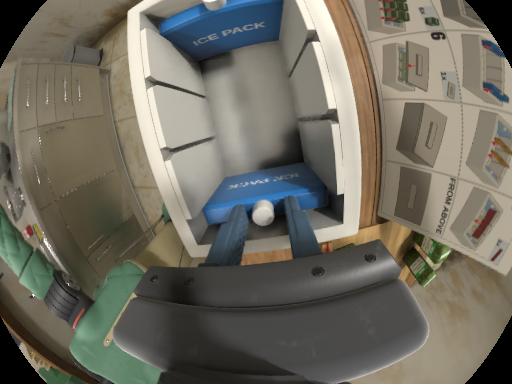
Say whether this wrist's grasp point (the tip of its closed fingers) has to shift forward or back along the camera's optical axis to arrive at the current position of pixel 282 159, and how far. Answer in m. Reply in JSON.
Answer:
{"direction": "forward", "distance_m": 0.080}

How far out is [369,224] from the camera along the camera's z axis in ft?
0.939

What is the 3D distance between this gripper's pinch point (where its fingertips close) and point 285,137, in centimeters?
11.7

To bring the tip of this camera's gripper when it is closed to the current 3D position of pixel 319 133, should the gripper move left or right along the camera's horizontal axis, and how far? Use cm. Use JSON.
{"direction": "right", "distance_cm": 4.3}

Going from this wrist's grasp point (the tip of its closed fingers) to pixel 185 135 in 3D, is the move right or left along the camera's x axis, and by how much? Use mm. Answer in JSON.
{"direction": "left", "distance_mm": 72}

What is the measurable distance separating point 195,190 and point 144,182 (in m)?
1.362

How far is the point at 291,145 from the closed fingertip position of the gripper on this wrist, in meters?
0.114

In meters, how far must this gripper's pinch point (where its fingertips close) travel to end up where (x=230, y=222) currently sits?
0.040

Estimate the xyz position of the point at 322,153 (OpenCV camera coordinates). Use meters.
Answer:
(0.055, -0.032, 0.132)

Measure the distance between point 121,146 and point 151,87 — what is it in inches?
58.16

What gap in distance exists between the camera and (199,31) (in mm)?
109

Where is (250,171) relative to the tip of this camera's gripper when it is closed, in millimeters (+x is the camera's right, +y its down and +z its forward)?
(-16, -45, 90)

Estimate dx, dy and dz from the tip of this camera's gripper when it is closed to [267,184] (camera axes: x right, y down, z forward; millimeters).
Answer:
(3, -24, 24)

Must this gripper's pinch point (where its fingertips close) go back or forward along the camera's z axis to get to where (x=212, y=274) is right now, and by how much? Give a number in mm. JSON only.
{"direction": "back", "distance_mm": 89}

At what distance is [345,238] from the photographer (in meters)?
0.292

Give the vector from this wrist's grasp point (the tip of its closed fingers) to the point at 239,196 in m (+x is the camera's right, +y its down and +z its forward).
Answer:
(-0.024, -0.012, 0.010)

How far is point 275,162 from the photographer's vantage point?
23.4 centimetres

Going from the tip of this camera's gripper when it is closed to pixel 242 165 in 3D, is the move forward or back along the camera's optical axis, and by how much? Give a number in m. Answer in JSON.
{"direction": "forward", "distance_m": 0.087}

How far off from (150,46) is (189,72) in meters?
0.076

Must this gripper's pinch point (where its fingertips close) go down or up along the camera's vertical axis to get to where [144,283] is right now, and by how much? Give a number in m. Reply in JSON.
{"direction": "down", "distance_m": 0.027}
